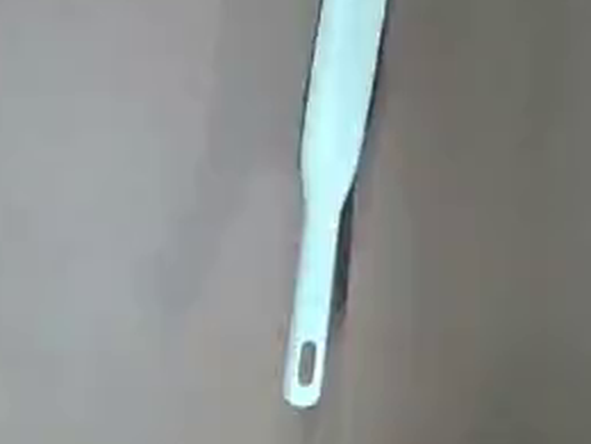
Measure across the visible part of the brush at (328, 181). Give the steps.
Real size ≈ 3.6 cm
Opposite edges: (300, 177), (356, 185)
Size in pixels = √((356 − 300)² + (185 − 177)²) = 57 px
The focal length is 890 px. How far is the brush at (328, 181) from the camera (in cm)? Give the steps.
Depth = focal length × real size ÷ size in pixels = 890 × 3.6 ÷ 57 = 56.2 cm
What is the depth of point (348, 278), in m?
0.624
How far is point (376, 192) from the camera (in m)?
0.610
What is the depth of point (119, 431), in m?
0.649
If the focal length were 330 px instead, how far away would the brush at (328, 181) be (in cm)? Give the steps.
Depth = focal length × real size ÷ size in pixels = 330 × 3.6 ÷ 57 = 20.8 cm
